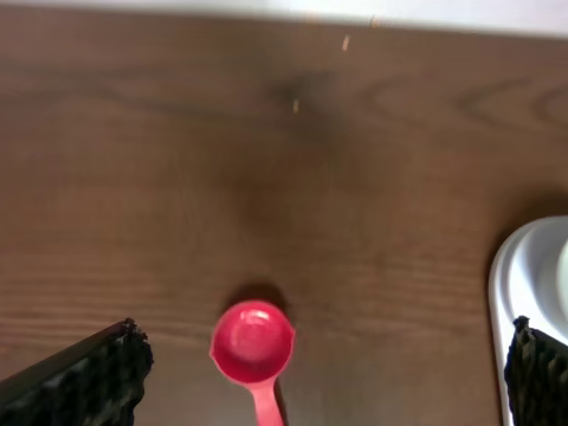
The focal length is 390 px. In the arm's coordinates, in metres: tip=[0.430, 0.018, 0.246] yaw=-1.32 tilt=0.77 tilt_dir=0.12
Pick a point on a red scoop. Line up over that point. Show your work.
Red scoop: pixel (252, 336)
Spot straight below the gripper: (292, 339)
Gap right in the picture: about -0.033 m
Gap up in the picture: about 0.001 m
Picture right, in the arm's axes = (cos(yaw), sin(yaw)) = (cos(-1.32), sin(-1.32)) = (0.248, -0.969)
Picture up, in the arm's axes = (-sin(yaw), cos(yaw)) = (0.969, 0.248)
Move = gap right * picture right + gap up * picture up = -0.033 * (0.248, -0.969) + 0.001 * (0.969, 0.248) = (-0.007, 0.032) m
New position = tip + move = (0.430, 0.018) + (-0.007, 0.032) = (0.423, 0.050) m
Length of the move = sqrt((-0.007)^2 + 0.032^2) = 0.033 m
Already lined up (within 0.02 m)? 0.033 >= 0.02, so no
